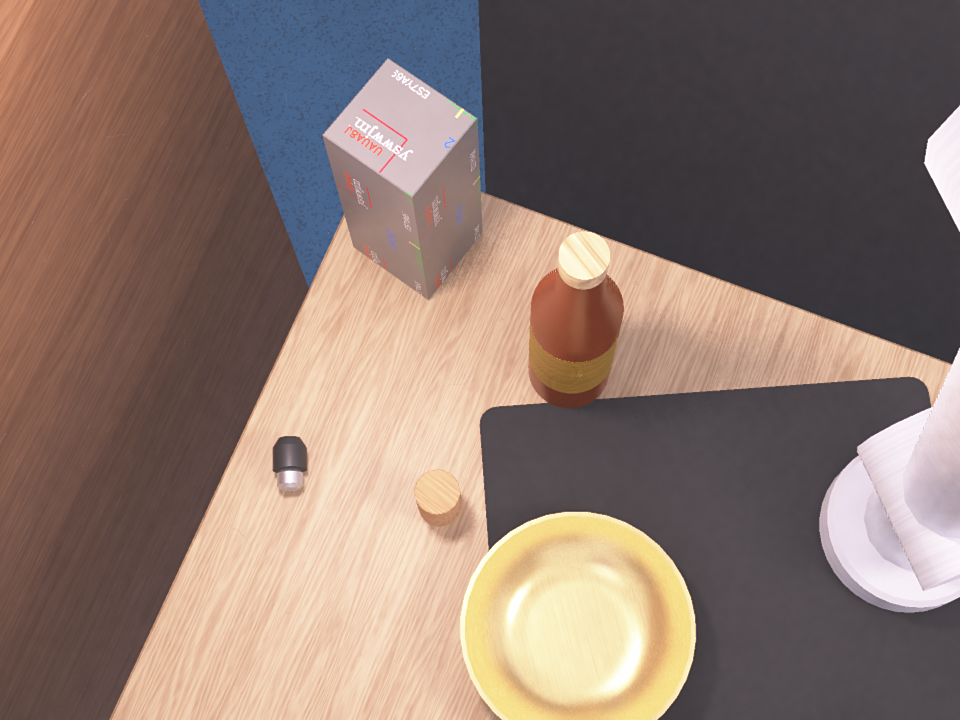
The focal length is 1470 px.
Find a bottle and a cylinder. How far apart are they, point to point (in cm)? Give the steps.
Bottle: at (575, 324), depth ≈ 91.5 cm
Cylinder: at (438, 497), depth ≈ 100.7 cm
Offset across the image ≈ 14.6 cm
Depth offset = 100.7 - 91.5 = 9.2 cm
Total distance = √(offset across the image² + depth offset²) = √(14.6² + 9.2²) = 17.3 cm
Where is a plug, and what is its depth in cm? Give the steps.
Location: (289, 462)
Edge pixels: (289, 436), (289, 490)
Size in pixels = 490 - 436 = 54 px
Physical size ≈ 3.8 cm
Distance = focal length · physical size / size in pixels = 1470 · 3.8 / 54 = 103.4 cm
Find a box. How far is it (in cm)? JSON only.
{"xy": [407, 177], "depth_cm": 91.6}
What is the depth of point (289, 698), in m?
1.015
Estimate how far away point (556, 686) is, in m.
1.008
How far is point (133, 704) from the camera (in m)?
1.016
